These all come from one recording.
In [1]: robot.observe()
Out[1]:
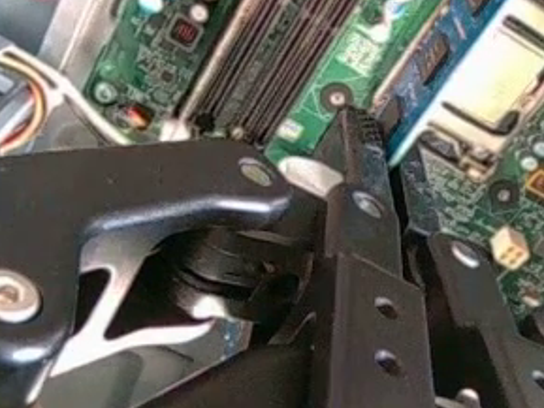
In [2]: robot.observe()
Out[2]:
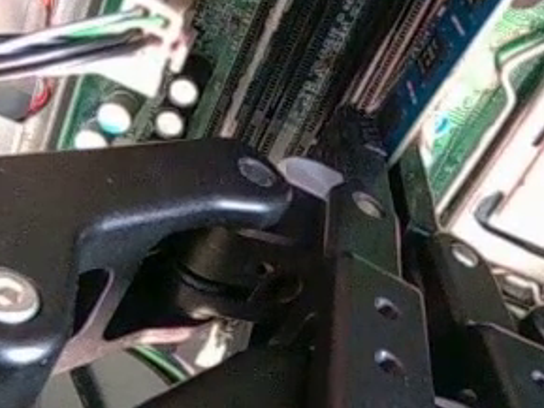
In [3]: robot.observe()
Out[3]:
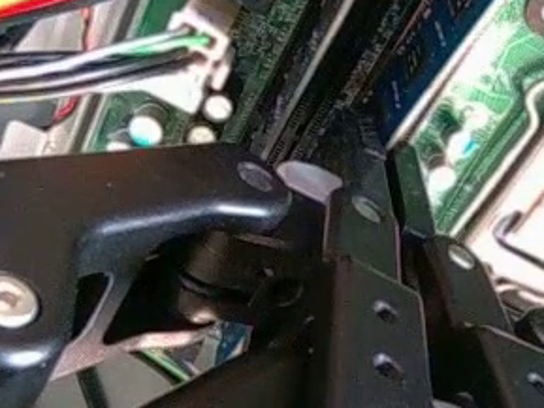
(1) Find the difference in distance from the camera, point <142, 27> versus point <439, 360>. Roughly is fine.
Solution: About 0.06 m
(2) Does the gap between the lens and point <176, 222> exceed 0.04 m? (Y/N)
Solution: Y
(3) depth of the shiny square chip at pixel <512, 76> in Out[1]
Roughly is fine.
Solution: About 0.25 m
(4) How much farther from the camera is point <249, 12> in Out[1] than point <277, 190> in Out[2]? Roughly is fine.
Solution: 0.13 m
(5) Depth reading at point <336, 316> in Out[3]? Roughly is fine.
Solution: About 0.09 m
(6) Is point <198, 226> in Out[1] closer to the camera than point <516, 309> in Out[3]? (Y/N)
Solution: Y
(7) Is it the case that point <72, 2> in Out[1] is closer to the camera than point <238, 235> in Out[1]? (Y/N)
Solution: N
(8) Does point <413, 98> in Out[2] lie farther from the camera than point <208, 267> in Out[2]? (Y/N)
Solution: Y
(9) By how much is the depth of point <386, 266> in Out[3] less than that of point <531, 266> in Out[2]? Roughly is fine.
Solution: 0.08 m
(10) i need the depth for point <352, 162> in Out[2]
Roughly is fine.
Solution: About 0.14 m
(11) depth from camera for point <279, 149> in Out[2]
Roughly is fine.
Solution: About 0.18 m
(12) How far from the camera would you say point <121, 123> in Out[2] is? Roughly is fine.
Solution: About 0.18 m
